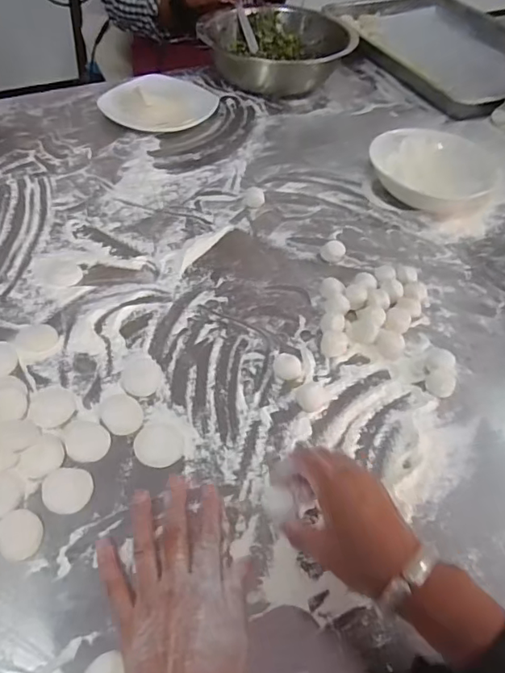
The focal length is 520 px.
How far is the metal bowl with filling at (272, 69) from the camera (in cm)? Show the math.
Endpoints: (199, 37), (358, 37)
Actual size ≈ 31.1 cm
Size in pixels = 358 - 199 = 159 px
Distance from the camera = focal length × actual size / size in pixels = 520 × 31.1 / 159 = 101.7 cm
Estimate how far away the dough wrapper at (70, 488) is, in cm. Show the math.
Endpoints: (41, 490), (93, 490)
Actual size ≈ 4.4 cm
Size in pixels = 93 - 41 = 52 px
Distance from the camera = focal length × actual size / size in pixels = 520 × 4.4 / 52 = 44.0 cm
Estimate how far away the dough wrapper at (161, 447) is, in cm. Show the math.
Endpoints: (133, 444), (184, 444)
Actual size ≈ 4.7 cm
Size in pixels = 184 - 133 = 51 px
Distance from the camera = focal length × actual size / size in pixels = 520 × 4.7 / 51 = 47.9 cm
